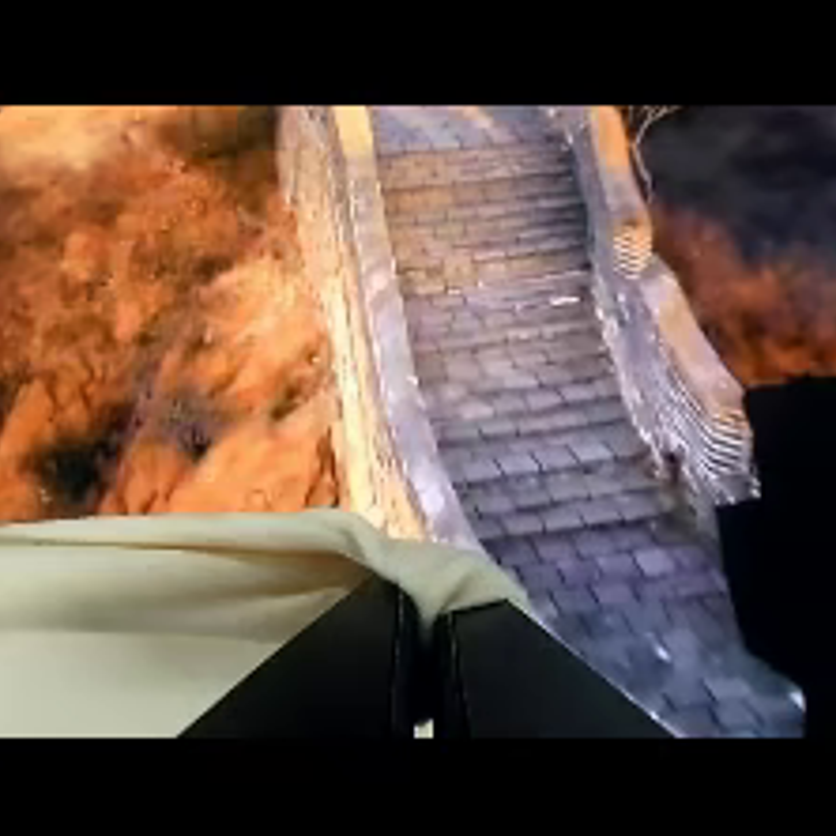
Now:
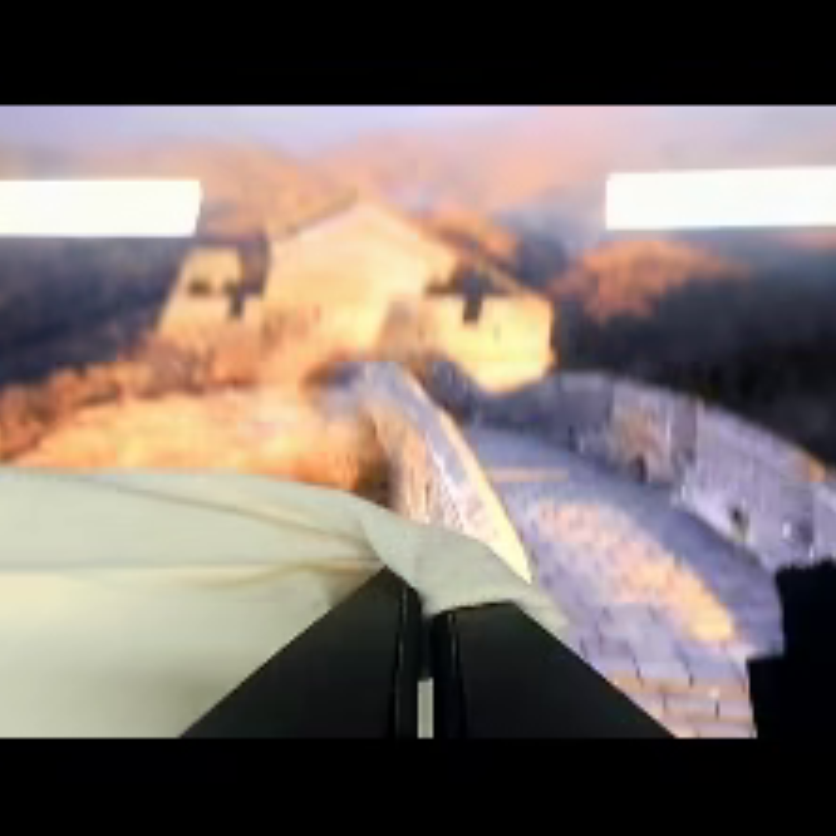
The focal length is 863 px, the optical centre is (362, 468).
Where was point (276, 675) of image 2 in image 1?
on the gripper
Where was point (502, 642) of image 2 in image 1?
on the gripper
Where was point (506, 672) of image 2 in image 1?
on the gripper
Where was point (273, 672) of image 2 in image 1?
on the gripper
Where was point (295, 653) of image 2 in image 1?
on the gripper
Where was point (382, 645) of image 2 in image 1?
on the gripper
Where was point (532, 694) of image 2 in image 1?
on the gripper
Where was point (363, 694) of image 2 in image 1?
on the gripper
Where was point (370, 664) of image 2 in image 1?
on the gripper
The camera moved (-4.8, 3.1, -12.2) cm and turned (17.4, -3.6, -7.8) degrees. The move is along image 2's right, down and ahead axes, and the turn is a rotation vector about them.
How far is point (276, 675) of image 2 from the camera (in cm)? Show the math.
Match in image 1: it moves with the camera, so can't triangulate
Estimated depth: about 11.9 cm
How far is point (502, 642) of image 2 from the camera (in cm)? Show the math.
Match in image 1: it moves with the camera, so can't triangulate
Estimated depth: about 13.1 cm
